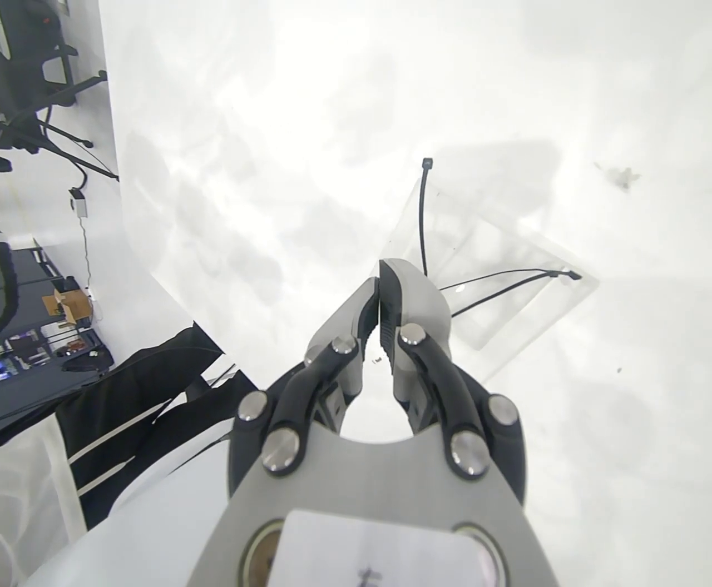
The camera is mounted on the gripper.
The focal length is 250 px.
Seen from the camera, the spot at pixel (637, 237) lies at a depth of 4.8 in.
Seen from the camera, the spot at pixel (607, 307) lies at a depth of 5.3 in.
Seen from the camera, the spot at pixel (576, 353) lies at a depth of 5.8 in.
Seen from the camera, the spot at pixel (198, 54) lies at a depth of 9.0 in.
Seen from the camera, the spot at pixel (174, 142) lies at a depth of 11.2 in.
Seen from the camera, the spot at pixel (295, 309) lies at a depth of 10.4 in.
